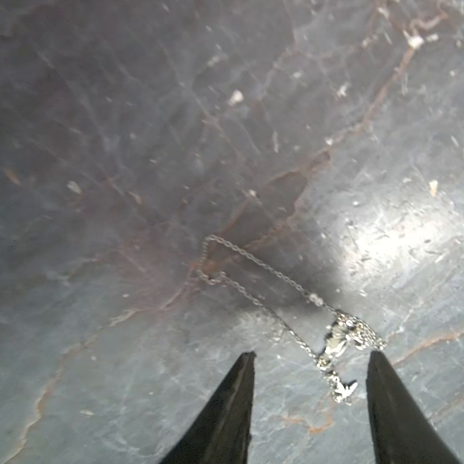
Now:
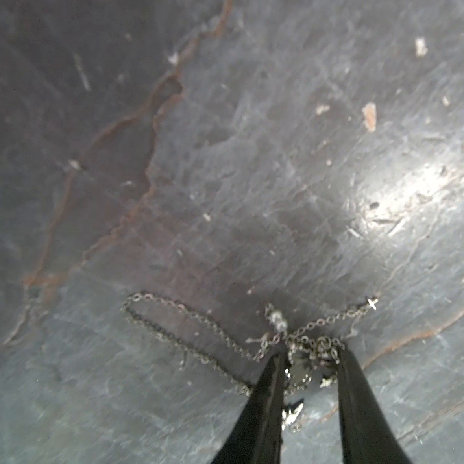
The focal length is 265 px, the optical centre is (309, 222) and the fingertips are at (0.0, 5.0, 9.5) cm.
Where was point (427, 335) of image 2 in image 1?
[450, 337]
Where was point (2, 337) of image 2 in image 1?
[159, 304]
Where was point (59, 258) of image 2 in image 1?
[221, 251]
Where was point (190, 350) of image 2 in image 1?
[287, 330]
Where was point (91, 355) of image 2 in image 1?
[216, 326]
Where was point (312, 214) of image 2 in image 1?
[389, 242]
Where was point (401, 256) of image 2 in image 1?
[440, 277]
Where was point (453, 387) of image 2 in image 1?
[463, 382]
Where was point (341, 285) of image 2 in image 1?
[398, 293]
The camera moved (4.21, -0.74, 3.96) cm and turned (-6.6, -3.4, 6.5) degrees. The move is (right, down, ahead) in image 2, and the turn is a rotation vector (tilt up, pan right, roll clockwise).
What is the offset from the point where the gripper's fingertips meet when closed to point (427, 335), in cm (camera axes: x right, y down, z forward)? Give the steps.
Same point in image 1: (450, 337)
Lens distortion: small
Corrected for the turn = (450, 337) rotated by (6.6, 3.4, -6.5) degrees = (475, 288)
Shift in x = 475 - 427 = 48 px
Pixels from centre = 475 - 309 = 166 px
Depth = (focal length × move right - pixels from centre × move ahead) / shift = (265 × 4.21 - 166 × 3.96) / 48 = (1115.65 - 657.36) / 48 = 458.29 / 48 = 9.5 cm
Right of the camera ≈ 4.2 cm
Down from the camera ≈ 3.8 cm
From the fingertips = (right, down, depth) - fingertips = (4.2, 3.8, 9.5) - (0.0, 5.0, 9.5) = (4.2, -1.2, 0.0) cm
Is that point where the fingertips would close? maybe
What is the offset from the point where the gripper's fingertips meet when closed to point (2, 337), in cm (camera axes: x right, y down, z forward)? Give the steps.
Same point in image 1: (159, 304)
Lens distortion: small
Corrected for the turn = (159, 304) rotated by (6.6, 3.4, -6.5) degrees = (191, 284)
Shift in x = 191 - 2 = 189 px
Pixels from centre = 191 - 309 = -118 px
Depth = (focal length × move right - pixels from centre × move ahead) / shift = (265 × 4.21 - (-118) × 3.96) / 189 = (1115.65 - (-467.28)) / 189 = 1582.93 / 189 = 8.4 cm
Right of the camera ≈ -9.8 cm
Down from the camera ≈ 3.4 cm
From the fingertips = (right, down, depth) - fingertips = (-9.8, 3.4, 8.4) - (0.0, 5.0, 9.5) = (-9.8, -1.6, -1.1) cm
Is that point where the fingertips would close? no
